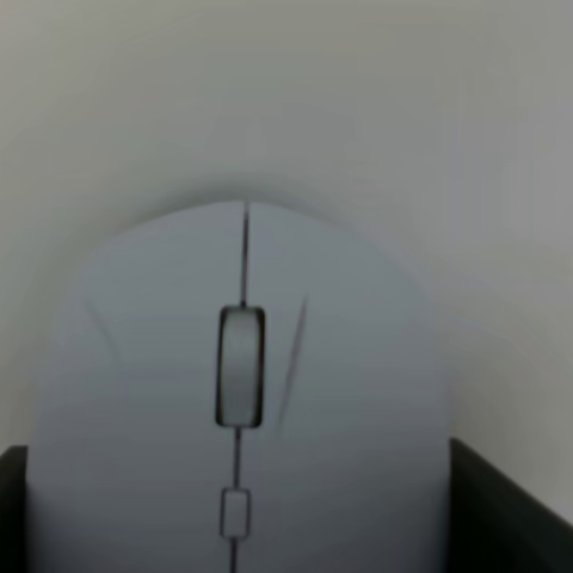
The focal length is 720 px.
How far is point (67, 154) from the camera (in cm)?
10.6
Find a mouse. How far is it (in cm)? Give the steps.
Pixel: (241, 411)
Edges: (38, 386), (444, 386)
Apparent span = 444 - 38 = 406 px
Actual span ≈ 5.4 cm
Distance = focal length * actual span / apparent span = 720 * 5.4 / 406 = 9.6 cm
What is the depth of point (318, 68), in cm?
10.4
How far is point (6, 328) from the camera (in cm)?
11.4
